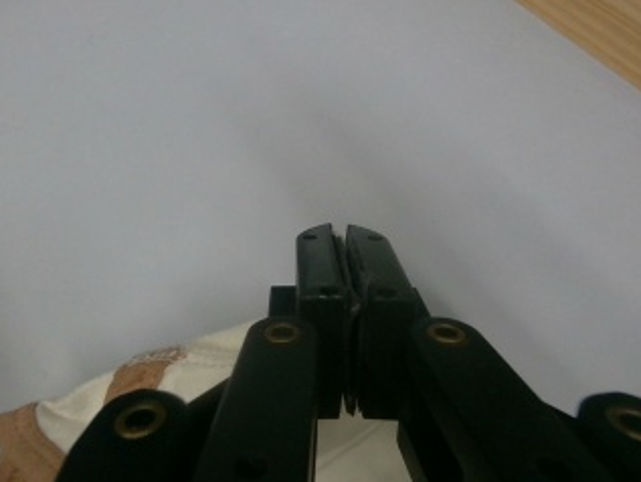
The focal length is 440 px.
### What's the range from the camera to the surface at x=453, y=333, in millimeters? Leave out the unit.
75

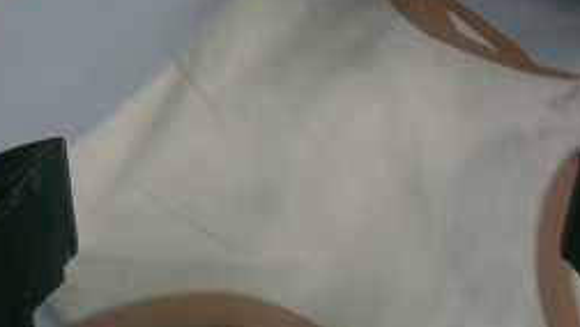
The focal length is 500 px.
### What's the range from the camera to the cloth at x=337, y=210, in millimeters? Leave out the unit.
222

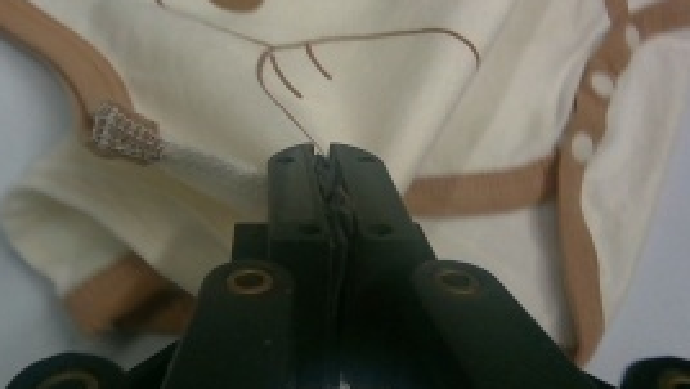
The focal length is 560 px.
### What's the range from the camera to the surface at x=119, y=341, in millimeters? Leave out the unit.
117

